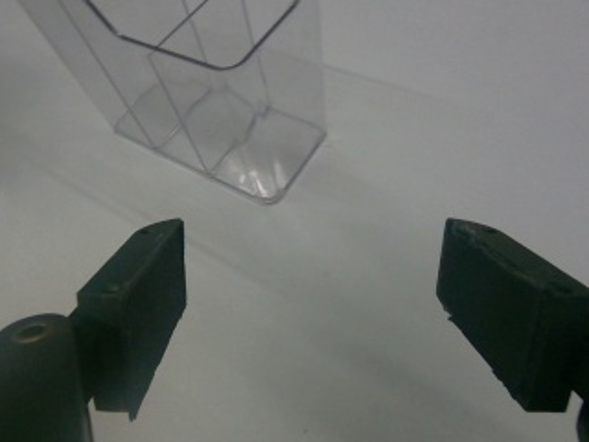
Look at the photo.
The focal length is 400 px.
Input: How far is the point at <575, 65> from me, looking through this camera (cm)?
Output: 22.7 cm
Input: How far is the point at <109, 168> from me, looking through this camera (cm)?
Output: 23.2 cm
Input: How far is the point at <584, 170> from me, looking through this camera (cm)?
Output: 19.5 cm
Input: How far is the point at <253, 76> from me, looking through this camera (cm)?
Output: 14.0 cm
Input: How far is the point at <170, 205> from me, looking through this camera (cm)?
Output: 21.3 cm
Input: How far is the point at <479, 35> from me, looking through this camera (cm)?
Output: 24.8 cm
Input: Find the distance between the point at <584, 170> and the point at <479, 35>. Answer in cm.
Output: 10.6 cm
